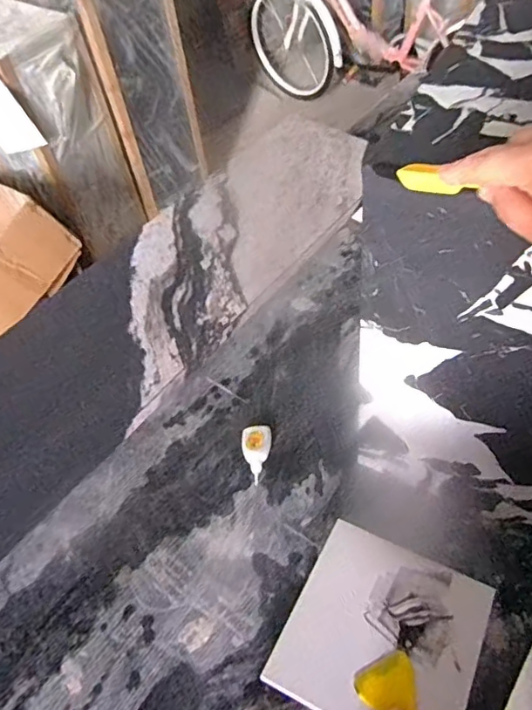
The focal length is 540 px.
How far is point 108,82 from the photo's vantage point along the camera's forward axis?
1.776 meters

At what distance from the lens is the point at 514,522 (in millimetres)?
686

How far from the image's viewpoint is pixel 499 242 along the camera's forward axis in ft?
1.289

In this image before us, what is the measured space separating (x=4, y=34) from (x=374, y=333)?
156.2 cm

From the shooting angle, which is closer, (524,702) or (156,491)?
(156,491)

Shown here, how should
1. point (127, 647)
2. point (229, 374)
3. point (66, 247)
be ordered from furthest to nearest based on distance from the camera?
point (66, 247), point (229, 374), point (127, 647)

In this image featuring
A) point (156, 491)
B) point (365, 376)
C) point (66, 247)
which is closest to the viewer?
point (365, 376)

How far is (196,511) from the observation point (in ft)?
2.556

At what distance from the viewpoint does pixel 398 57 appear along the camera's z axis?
2.180 metres

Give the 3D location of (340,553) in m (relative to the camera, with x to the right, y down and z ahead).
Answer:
(0.067, 0.179, 0.477)

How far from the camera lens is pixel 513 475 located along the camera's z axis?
611mm

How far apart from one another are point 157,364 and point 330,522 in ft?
1.057

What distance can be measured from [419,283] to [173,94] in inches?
67.70

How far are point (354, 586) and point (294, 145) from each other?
74.3 centimetres

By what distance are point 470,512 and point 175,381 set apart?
1.422 feet

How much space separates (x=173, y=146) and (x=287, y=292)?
4.083 ft

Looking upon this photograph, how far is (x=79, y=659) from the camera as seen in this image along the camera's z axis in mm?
675

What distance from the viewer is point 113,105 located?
1.831m

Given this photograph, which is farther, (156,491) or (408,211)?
(156,491)

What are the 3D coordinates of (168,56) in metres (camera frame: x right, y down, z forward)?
(-0.311, -0.969, 1.821)

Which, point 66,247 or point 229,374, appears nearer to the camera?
point 229,374

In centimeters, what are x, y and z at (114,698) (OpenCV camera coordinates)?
(-17.8, 40.7, 64.4)

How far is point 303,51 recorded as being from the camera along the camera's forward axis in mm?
2471
